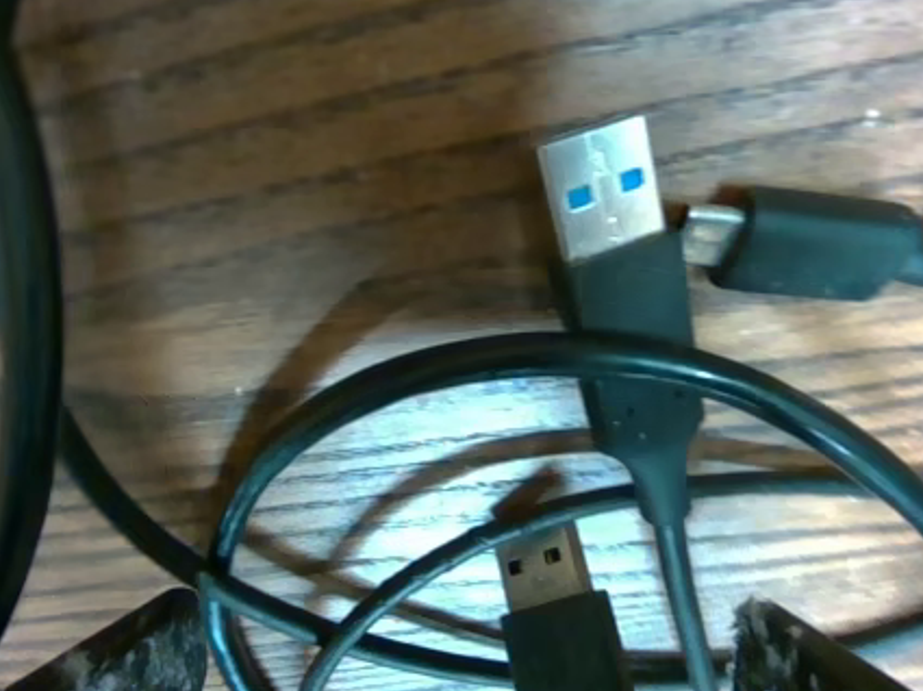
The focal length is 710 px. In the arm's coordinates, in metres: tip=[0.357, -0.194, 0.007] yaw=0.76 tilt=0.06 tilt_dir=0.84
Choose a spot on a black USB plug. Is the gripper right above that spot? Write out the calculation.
Black USB plug: pixel (572, 681)
Spot straight below the gripper: (468, 559)
Gap right in the picture: about 0.013 m
Gap up in the picture: about -0.003 m
Picture right, in the arm's axes = (cos(yaw), sin(yaw)) = (cos(0.76), sin(0.76)) = (0.725, 0.689)
Picture up, in the arm's axes = (-sin(yaw), cos(yaw)) = (-0.689, 0.725)
Move = gap right * picture right + gap up * picture up = 0.013 * (0.725, 0.689) + (-0.003) * (-0.689, 0.725) = (0.011, 0.007) m
Target = tip + move = (0.357, -0.194) + (0.011, 0.007) = (0.368, -0.187) m
Distance to move = sqrt(0.011^2 + 0.007^2) = 0.013 m
Lined up (within 0.02 m)? 0.013 < 0.02, so yes
